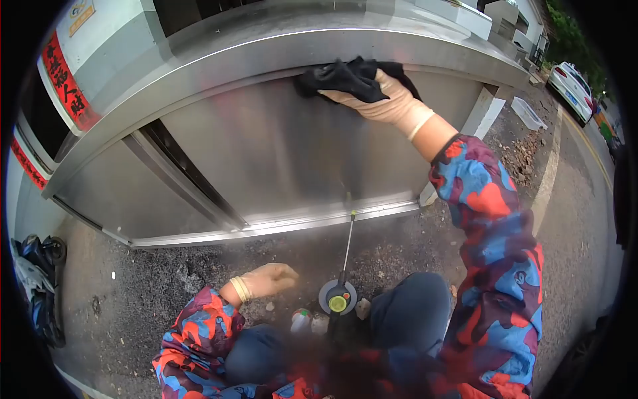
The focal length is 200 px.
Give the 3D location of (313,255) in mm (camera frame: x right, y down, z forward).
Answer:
(-21, 241, 836)

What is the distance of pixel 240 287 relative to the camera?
0.33m

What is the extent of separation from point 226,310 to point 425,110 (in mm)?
460

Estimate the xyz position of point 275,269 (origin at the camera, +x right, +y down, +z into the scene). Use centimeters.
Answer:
(-8.8, 14.7, 39.5)

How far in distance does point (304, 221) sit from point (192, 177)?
415mm

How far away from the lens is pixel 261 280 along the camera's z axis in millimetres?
351

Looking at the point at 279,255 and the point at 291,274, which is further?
the point at 279,255

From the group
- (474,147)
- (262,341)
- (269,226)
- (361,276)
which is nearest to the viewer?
(474,147)

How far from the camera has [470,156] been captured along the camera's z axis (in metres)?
0.21

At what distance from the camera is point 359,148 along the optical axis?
78.3cm

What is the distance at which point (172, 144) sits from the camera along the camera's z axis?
1.138ft

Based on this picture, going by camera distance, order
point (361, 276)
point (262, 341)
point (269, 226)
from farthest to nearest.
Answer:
point (361, 276), point (269, 226), point (262, 341)

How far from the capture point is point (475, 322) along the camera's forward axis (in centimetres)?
13.0

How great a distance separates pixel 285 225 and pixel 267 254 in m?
0.23

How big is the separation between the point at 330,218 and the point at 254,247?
39.5 centimetres

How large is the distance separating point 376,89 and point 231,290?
39.0 cm

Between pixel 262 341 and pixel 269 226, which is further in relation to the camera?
pixel 269 226

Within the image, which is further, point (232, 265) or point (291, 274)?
point (232, 265)

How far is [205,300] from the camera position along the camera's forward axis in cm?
30.0

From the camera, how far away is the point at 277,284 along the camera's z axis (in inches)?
14.78

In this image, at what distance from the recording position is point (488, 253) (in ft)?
0.54

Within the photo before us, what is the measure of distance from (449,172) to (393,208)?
48.9cm

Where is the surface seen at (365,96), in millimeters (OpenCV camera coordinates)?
(53, -114, 204)
